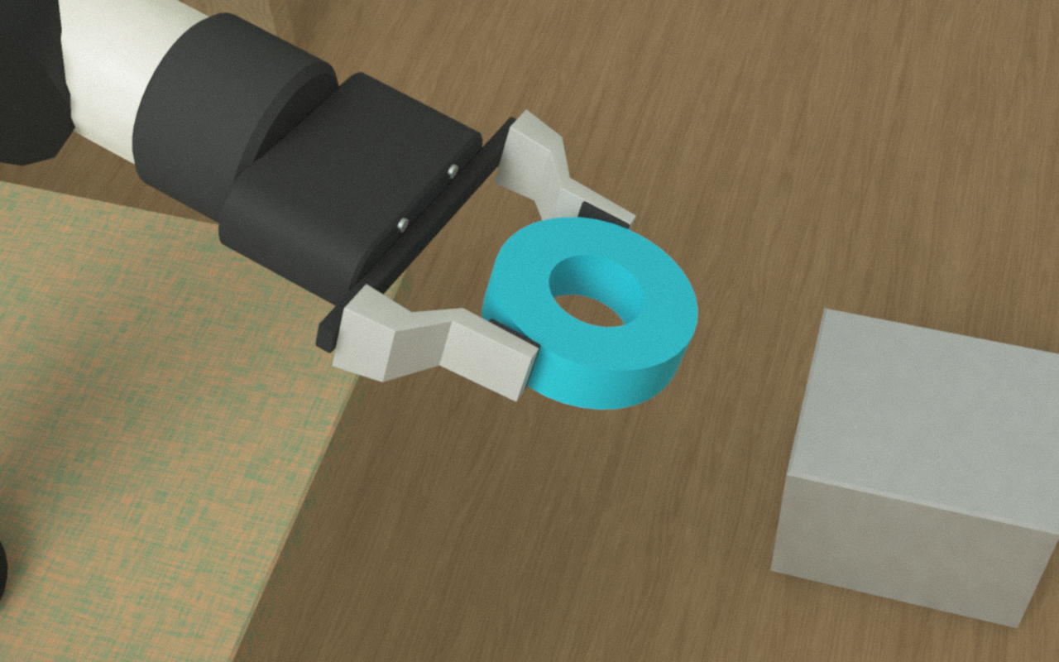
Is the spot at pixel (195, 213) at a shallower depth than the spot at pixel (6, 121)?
no
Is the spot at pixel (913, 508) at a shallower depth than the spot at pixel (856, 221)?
yes
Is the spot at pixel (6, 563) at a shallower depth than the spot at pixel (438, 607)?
yes
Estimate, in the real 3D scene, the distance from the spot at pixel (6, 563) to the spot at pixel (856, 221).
The vector from the spot at pixel (6, 563) to the spot at pixel (856, 221) has a length of 1.58 m.
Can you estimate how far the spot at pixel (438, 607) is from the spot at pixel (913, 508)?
Going straight from the spot at pixel (913, 508) to the spot at pixel (438, 607) covers 0.59 m.
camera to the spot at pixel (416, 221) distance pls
The distance from the camera to the spot at pixel (416, 221) is 0.49 m.
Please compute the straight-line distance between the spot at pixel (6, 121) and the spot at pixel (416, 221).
The distance from the spot at pixel (6, 121) to the spot at pixel (416, 221) is 0.15 m.
